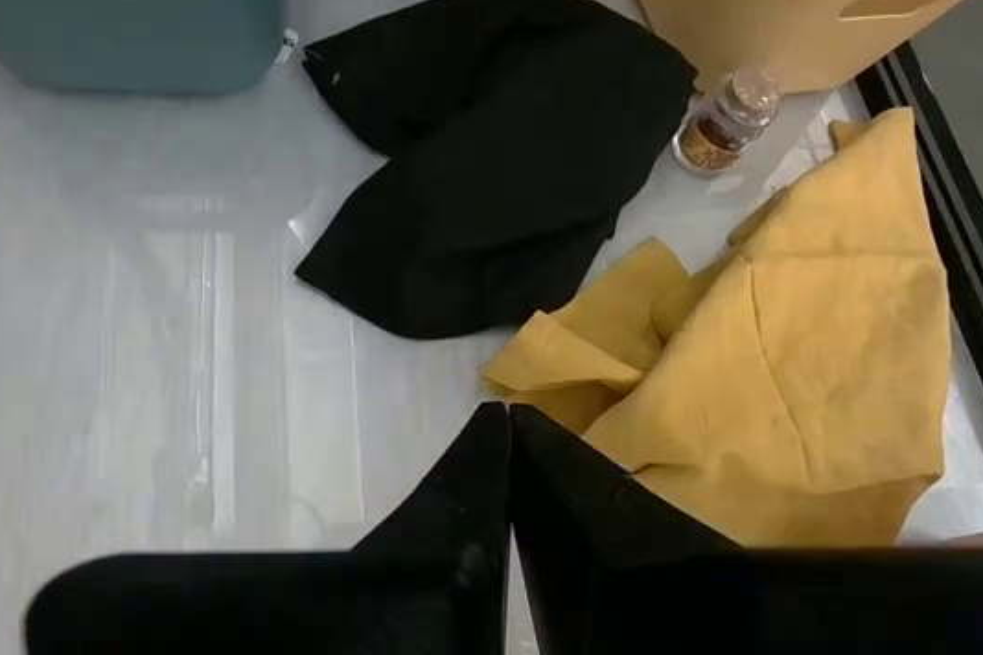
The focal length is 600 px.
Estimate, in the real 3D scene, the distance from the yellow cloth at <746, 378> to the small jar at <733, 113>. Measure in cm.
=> 16.0 cm.
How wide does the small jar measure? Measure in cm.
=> 3.7 cm.
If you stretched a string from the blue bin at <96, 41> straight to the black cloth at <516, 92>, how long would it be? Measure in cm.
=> 20.8 cm.
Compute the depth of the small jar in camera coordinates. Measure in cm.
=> 34.0 cm.
